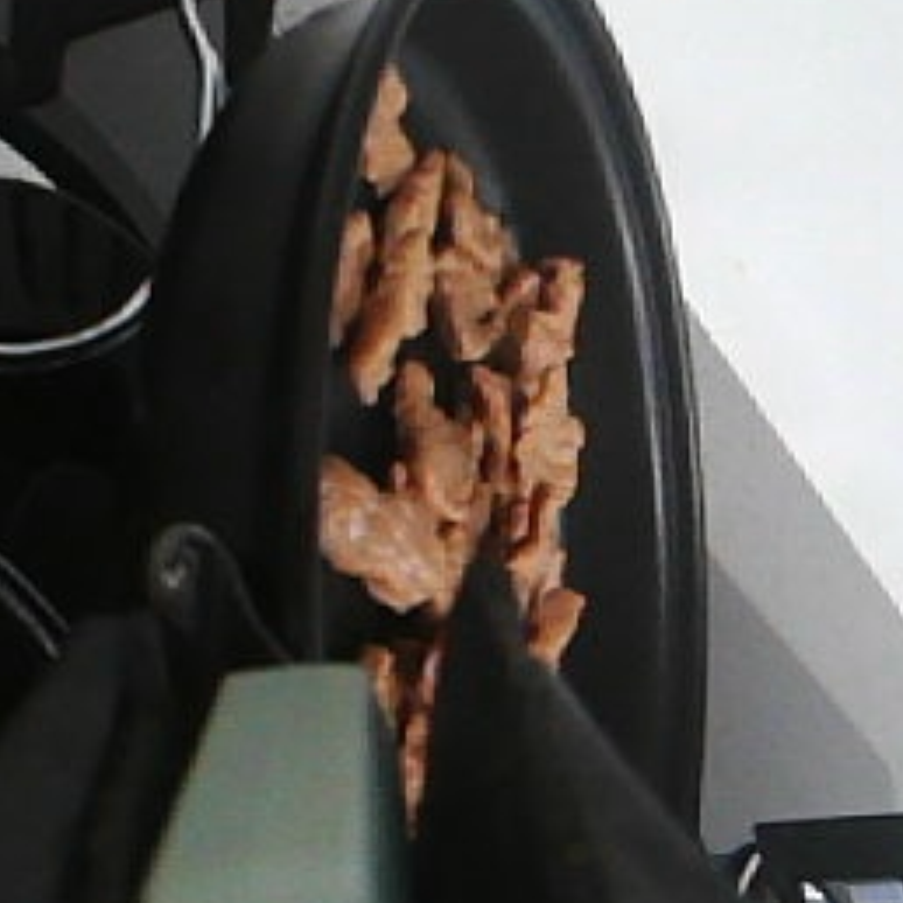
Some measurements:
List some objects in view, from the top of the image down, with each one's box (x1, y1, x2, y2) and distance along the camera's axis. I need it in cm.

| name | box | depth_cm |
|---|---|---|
| brown meat piece | [360, 66, 416, 196] | 26.0 |
| brown meat piece | [441, 150, 518, 280] | 26.9 |
| brown meat piece | [329, 210, 374, 350] | 24.4 |
| brown meat piece | [346, 234, 430, 406] | 24.4 |
| brown meat piece | [430, 248, 500, 364] | 26.5 |
| brown meat piece | [508, 259, 584, 385] | 27.6 |
| brown meat piece | [392, 360, 480, 522] | 25.6 |
| brown meat piece | [514, 368, 584, 500] | 27.6 |
| brown meat piece | [469, 368, 514, 494] | 26.5 |
| brown meat piece | [318, 455, 455, 612] | 24.0 |
| brown meat piece | [528, 584, 588, 668] | 28.2 |
| brown meat piece | [399, 634, 444, 826] | 23.9 |

